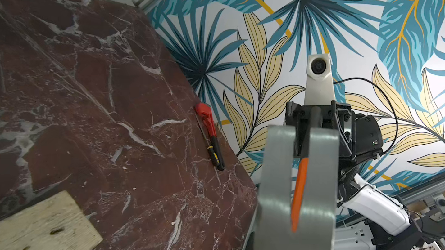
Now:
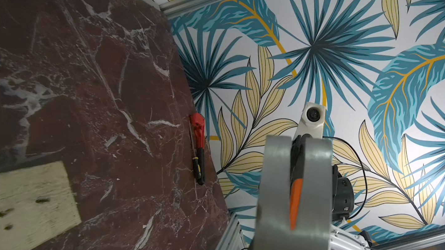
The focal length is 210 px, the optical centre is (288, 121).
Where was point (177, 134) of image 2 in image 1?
[185, 129]
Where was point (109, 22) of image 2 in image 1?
[79, 35]
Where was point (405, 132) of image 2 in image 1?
[425, 66]
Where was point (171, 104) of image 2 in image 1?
[171, 101]
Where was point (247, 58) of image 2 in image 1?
[236, 31]
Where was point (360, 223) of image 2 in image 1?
[388, 172]
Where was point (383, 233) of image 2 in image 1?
[415, 176]
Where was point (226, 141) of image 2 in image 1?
[237, 122]
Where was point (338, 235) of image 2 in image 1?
[361, 194]
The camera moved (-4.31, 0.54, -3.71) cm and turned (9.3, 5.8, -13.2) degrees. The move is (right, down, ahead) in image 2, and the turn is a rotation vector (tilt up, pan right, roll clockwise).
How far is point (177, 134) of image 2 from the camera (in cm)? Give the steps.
In image 1: (185, 129)
Lens distortion: small
With the camera's turn undone = (185, 129) rotated by (-9.3, -5.8, 13.2) degrees = (153, 137)
Shift in x = 153 - 177 = -24 px
Pixels from centre = 153 - 288 = -135 px
Depth = (focal length * move right - pixels from centre * move ahead) / shift = (210 * (-4.31) - (-135) * (-3.71)) / (-24) = (-905.1 - 500.85) / (-24) = -1405.95 / (-24) = 58.6 cm
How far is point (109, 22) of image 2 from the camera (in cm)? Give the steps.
In image 1: (79, 35)
Lens distortion: small, but non-square pixels can throw off triangulation
Estimated depth ~ 45.0 cm
